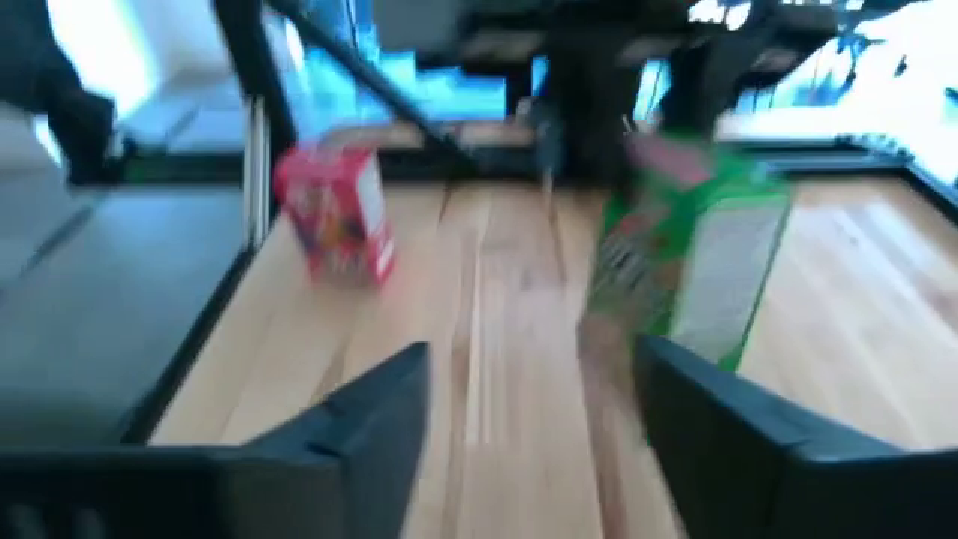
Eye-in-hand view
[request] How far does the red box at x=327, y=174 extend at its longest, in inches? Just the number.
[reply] 4.8
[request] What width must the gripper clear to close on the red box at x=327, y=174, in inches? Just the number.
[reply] 3.1
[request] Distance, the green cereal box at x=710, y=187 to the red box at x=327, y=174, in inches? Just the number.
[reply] 11.2
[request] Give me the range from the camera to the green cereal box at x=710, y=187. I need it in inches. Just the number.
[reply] 8.2
